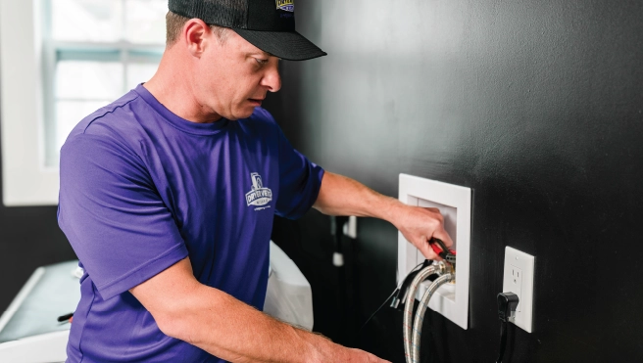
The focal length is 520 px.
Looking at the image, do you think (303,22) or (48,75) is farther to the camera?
(48,75)

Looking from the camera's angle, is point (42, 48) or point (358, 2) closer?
point (358, 2)

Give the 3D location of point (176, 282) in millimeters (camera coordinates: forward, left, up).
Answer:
(919, 256, -178)

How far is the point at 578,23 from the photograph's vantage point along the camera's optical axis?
0.75 m

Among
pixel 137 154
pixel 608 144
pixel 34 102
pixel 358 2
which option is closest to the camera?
pixel 608 144

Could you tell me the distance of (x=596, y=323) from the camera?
0.75 m

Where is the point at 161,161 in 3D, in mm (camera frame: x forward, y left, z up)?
(1049, 323, 40)

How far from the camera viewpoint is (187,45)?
1.05 metres

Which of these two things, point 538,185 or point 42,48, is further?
point 42,48

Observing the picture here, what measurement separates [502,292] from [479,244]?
104 millimetres

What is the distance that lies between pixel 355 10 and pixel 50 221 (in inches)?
80.0

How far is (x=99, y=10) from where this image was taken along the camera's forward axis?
2756 millimetres

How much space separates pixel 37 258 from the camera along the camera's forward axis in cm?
273

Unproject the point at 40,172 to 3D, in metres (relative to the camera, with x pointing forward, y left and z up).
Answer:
(2.63, 1.42, 0.04)

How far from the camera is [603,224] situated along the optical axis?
73 cm

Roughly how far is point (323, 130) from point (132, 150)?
3.40ft

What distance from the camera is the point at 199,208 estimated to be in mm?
1092

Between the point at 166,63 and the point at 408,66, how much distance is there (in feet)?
1.86

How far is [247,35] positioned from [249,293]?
0.60m

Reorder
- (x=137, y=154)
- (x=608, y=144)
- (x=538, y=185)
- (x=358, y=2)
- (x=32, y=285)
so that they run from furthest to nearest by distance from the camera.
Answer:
1. (x=32, y=285)
2. (x=358, y=2)
3. (x=137, y=154)
4. (x=538, y=185)
5. (x=608, y=144)

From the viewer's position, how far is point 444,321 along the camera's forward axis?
3.95ft

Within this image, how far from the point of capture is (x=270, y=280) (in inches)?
66.2

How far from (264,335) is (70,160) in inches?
18.6
